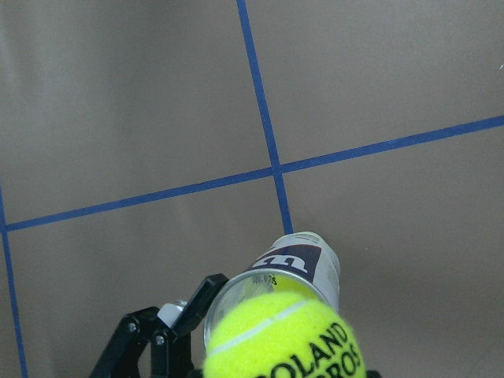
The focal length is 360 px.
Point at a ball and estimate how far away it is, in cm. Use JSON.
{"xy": [280, 334], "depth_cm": 11.6}
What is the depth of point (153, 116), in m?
0.45
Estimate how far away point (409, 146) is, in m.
0.38
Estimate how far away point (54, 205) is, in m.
0.49
